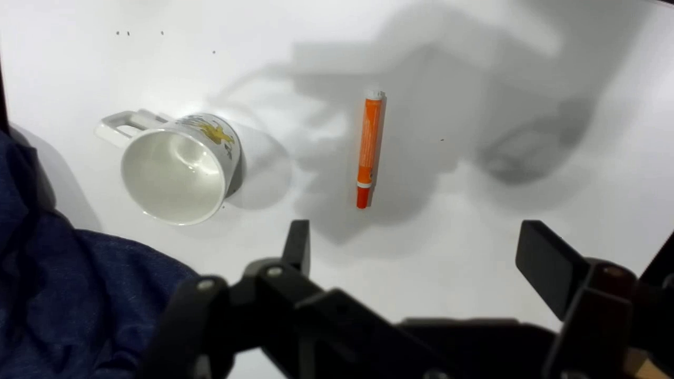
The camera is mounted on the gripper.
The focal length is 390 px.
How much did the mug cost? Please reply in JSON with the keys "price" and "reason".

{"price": null, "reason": "The photo can't show what the mug cost."}

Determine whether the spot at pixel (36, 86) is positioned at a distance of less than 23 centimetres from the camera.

nope

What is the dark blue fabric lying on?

The dark blue fabric is lying on the white surface.

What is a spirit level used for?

A spirit level is used to check whether a surface is perfectly horizontal or vertical.

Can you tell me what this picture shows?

A black gripper is held over a white surface with a white mug lying on its side, an orange marker and some dark blue fabric.

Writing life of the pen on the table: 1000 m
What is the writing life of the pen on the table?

Its writing life is 1000 m.

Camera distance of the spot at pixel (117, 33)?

Seen from the camera, the spot at pixel (117, 33) lies at a depth of 37.2 centimetres.

